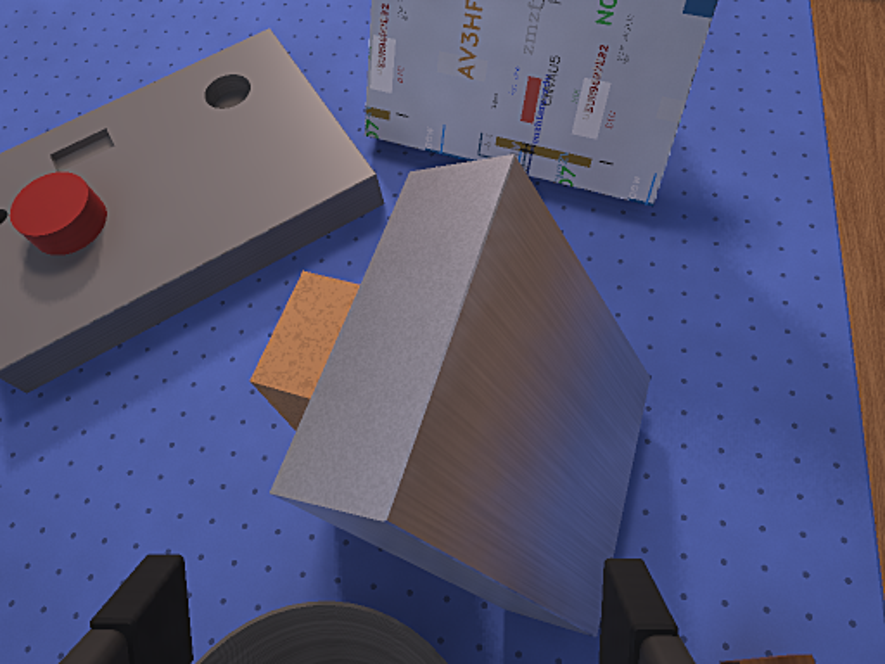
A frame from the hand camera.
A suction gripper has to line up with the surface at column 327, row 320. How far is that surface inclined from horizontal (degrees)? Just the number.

0

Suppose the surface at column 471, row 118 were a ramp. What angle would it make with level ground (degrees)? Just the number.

58

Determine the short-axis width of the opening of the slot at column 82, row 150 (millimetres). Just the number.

16

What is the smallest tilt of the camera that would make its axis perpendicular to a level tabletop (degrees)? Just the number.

27

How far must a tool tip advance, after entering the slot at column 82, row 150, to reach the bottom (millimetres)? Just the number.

5

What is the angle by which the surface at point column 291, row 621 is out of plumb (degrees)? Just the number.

26

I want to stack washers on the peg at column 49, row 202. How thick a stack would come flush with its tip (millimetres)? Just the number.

17

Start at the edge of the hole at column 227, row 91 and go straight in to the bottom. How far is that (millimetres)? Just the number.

12

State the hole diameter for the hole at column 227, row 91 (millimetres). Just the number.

27

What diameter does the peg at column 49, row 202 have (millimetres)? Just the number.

39

